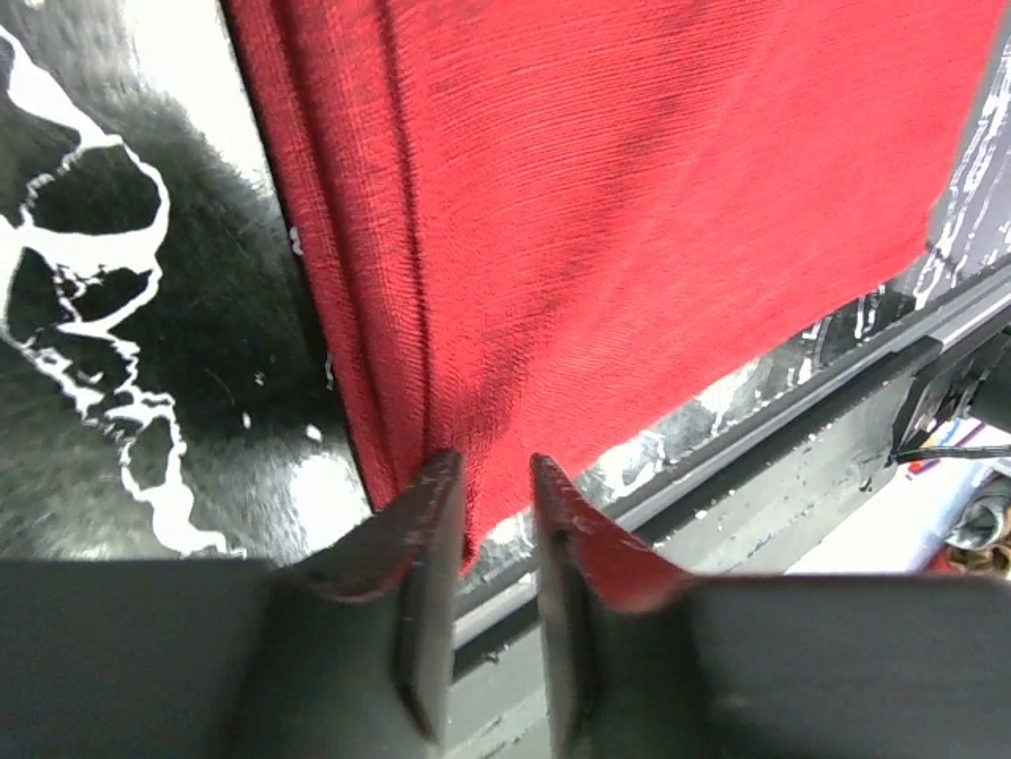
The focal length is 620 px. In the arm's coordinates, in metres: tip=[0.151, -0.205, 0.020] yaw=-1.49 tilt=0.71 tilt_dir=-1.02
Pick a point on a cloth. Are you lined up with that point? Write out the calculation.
Cloth: at (566, 206)
Going straight down, the gripper lands at: (474, 442)
Error right in the image ≈ 0.027 m
Error up in the image ≈ 0.056 m
Image right, in the arm's axes = (cos(yaw), sin(yaw)) = (cos(-1.49), sin(-1.49)) = (0.081, -0.997)
Image up, in the arm's axes = (-sin(yaw), cos(yaw)) = (0.997, 0.081)
Move = error right * image right + error up * image up = 0.027 * (0.081, -0.997) + 0.056 * (0.997, 0.081) = (0.058, -0.022) m
Target = tip + move = (0.151, -0.205) + (0.058, -0.022) = (0.209, -0.227) m
Distance to move = sqrt(0.058^2 + (-0.022)^2) = 0.062 m
Lined up (within 0.02 m)? 0.062 >= 0.02, so no
